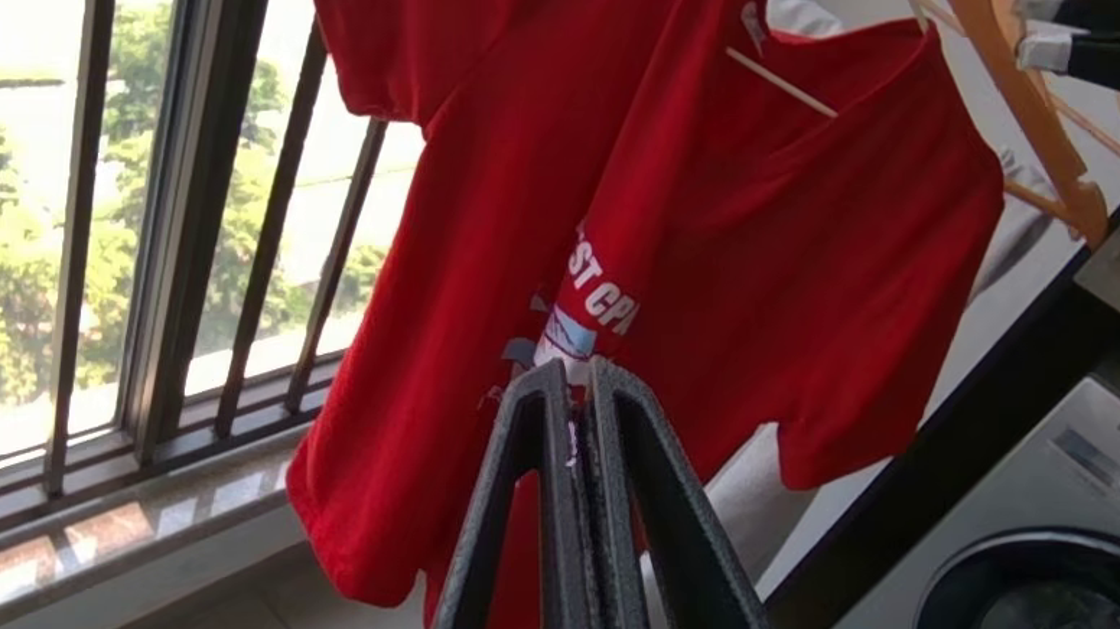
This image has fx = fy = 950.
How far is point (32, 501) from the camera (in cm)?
113.7
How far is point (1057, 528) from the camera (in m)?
1.35
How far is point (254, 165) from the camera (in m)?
1.12
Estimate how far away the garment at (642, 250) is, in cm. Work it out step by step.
Actual size ≈ 39.9 cm
Opposite edges: (390, 252), (983, 249)
Apparent size = sqrt((983 - 390)^2 + (252 - 249)^2) = 593 px
Distance = focal length * actual size / apparent size = 950 * 39.9 / 593 = 63.9 cm
